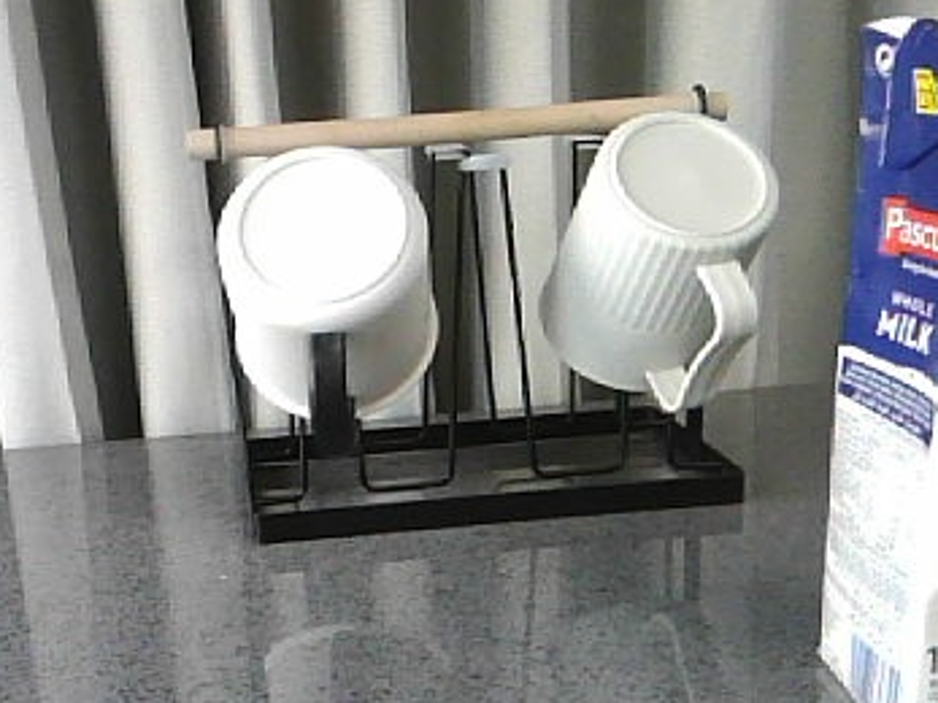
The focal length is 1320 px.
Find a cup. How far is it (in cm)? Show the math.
Location: (644, 301)
Edges: (617, 387), (722, 126)
Size in pixels = √((722 − 617)² + (387 − 126)²) = 281 px
Physical size ≈ 11.6 cm
Depth = focal length × physical size / size in pixels = 1320 × 11.6 / 281 = 54.5 cm
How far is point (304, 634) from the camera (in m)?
0.490
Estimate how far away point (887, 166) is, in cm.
37.8
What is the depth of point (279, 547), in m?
0.577
